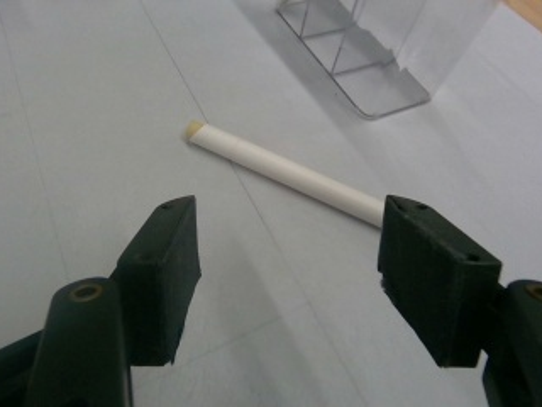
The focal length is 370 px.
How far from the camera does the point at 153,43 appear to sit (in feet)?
0.798

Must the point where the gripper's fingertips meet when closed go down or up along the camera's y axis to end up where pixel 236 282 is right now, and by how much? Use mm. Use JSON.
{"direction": "down", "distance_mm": 29}

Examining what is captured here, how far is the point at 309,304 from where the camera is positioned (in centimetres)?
16.7

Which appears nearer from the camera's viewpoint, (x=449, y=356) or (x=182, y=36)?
(x=449, y=356)

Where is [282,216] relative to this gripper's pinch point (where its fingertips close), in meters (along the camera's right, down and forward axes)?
(0.001, 0.000, 0.075)

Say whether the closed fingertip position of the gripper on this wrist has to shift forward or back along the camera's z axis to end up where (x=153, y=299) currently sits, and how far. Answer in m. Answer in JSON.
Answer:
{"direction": "back", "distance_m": 0.042}

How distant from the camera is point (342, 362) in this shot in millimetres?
156

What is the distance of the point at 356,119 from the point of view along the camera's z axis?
23.2cm

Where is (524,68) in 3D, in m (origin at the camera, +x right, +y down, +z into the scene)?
(0.192, -0.103, 0.286)

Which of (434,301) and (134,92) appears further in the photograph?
(134,92)

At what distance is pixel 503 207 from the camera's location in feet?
0.697

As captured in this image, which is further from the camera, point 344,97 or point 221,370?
point 344,97

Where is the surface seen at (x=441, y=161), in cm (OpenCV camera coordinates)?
(10.1, -2.5, 22.3)

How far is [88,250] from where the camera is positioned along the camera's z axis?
164 mm

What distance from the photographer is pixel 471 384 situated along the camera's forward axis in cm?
15.9

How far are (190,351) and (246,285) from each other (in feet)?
0.120

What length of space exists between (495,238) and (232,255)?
14.1cm

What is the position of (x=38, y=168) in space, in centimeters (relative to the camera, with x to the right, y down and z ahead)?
(-11.9, -1.8, 18.2)

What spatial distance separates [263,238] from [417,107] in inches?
5.68

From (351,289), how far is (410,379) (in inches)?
1.71

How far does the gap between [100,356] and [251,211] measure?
13.7 cm

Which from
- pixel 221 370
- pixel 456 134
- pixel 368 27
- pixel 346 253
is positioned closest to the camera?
pixel 221 370

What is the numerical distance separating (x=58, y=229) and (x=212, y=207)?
7.3cm

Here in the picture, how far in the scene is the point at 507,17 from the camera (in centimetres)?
32.2

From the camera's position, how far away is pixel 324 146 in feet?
0.710

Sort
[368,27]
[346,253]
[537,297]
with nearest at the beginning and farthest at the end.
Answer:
[537,297] → [346,253] → [368,27]

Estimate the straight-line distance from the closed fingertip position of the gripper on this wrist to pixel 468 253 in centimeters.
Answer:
5.3
